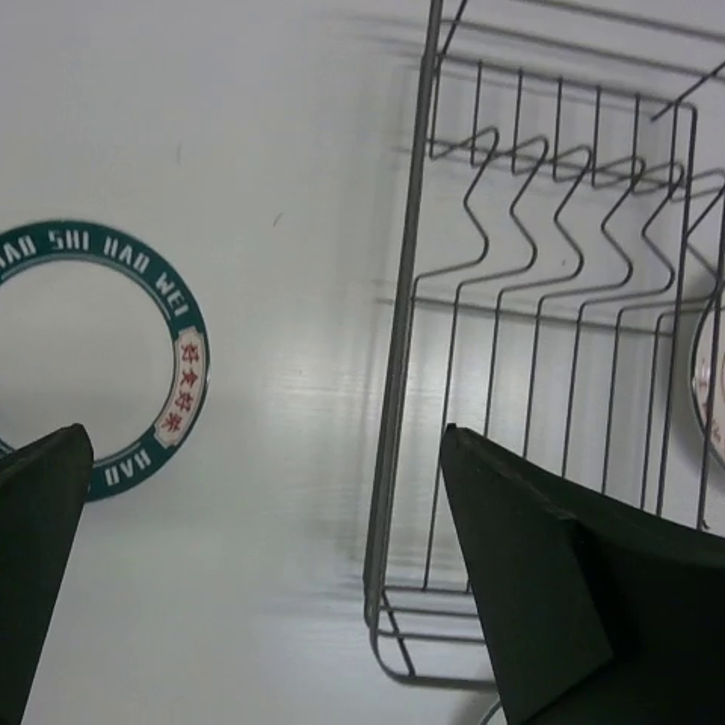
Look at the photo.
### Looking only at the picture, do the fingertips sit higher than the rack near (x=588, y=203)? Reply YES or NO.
NO

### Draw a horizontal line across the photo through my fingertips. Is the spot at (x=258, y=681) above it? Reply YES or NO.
NO

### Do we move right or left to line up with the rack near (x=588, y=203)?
right

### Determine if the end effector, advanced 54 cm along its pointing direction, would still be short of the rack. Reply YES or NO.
NO

